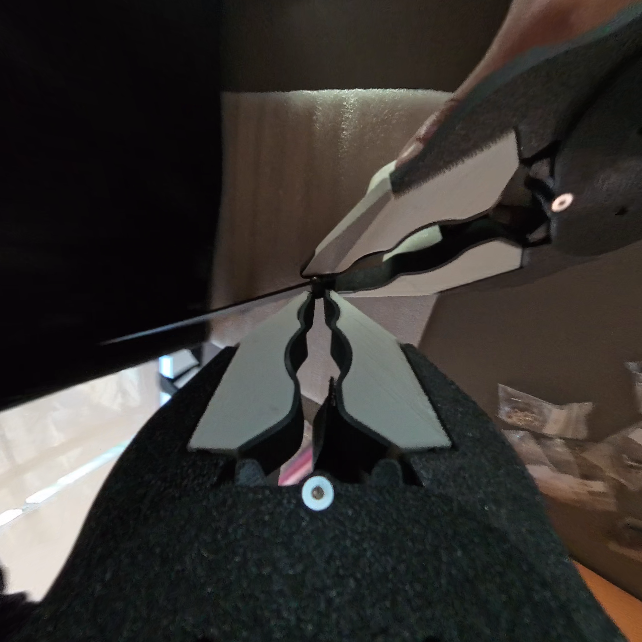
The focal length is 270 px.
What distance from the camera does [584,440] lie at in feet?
0.69

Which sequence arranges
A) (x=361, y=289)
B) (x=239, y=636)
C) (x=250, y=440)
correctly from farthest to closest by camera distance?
(x=361, y=289) → (x=250, y=440) → (x=239, y=636)

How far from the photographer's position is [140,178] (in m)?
0.24

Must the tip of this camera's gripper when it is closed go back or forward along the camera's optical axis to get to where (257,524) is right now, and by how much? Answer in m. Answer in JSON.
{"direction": "back", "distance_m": 0.105}

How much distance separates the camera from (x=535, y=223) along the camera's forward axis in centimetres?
11.6

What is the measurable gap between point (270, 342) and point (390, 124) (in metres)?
0.21

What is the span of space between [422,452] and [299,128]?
11.31 inches

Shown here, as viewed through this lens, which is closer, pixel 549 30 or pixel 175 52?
pixel 549 30

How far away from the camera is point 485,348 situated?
22.8cm

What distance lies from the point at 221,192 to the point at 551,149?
317 mm

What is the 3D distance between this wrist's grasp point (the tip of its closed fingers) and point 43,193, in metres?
0.21

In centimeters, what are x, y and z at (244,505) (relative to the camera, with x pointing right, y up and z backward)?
(-1.4, -3.4, -5.0)

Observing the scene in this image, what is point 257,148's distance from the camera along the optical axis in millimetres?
279

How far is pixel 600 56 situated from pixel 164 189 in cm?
30.3

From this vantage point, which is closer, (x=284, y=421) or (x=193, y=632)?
(x=193, y=632)

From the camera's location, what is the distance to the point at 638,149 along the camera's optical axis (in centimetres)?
8.6

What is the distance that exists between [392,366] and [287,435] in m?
0.04

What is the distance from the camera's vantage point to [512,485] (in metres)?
0.06

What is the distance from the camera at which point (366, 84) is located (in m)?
0.22

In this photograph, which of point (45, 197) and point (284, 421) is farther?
point (45, 197)

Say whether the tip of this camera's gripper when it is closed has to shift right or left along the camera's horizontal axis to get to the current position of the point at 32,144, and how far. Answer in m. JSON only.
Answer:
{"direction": "left", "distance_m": 0.186}

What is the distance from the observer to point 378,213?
11.2 centimetres

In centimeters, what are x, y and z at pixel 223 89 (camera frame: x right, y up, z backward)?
(-10.2, 24.3, -28.3)

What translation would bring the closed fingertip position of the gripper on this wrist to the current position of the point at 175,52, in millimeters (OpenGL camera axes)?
(-122, 211, -75)

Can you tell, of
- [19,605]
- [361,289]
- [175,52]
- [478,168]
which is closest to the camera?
[478,168]

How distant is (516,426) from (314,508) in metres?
0.26

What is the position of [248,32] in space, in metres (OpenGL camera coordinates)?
(-0.068, 0.270, -0.252)
